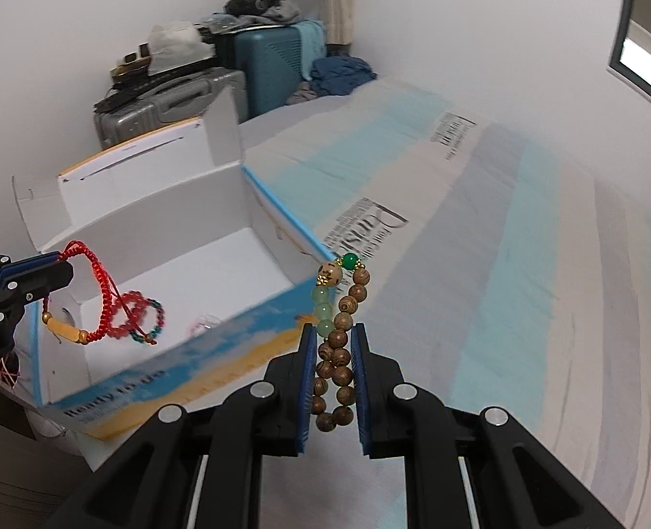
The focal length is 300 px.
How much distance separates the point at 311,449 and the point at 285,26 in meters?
1.14

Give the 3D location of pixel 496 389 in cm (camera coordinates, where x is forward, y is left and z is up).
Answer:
(31.9, -22.2, -16.6)

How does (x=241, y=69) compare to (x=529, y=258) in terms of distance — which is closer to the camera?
(x=529, y=258)

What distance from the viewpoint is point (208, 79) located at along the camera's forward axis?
67.8cm

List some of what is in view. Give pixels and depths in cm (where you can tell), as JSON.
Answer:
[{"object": "wooden bead bracelet", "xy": [340, 327]}, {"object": "box", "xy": [173, 371], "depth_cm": 23.3}]

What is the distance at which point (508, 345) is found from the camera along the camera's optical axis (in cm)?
36.5

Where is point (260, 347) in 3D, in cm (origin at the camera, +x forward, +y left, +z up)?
(30.0, 6.8, -8.7)

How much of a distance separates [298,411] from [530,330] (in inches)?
18.12

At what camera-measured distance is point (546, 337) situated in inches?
14.73

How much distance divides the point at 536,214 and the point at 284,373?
28.79 inches

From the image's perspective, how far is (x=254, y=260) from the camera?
0.43 m

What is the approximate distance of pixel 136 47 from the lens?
1.953ft

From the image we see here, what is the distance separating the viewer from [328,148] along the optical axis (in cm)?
68.0

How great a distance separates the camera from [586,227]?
1.845ft

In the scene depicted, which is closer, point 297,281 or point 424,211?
point 297,281

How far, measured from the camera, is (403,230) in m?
0.51

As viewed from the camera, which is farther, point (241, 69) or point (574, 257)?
point (241, 69)

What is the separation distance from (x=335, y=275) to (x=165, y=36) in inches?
33.96
